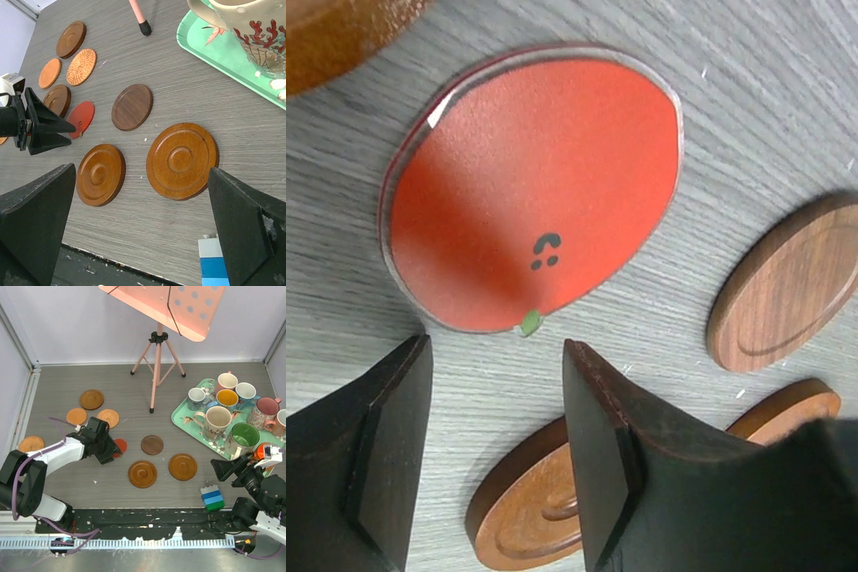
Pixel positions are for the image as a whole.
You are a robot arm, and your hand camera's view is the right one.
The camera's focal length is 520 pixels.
**The red coaster at pixel <535, 190> — how wide is it in reality? Answer in centimeters. Roughly is fine.**
8

**Which has the lower depth value, the dark brown coaster at pixel <795, 284> or the red coaster at pixel <535, 190>?**
red coaster

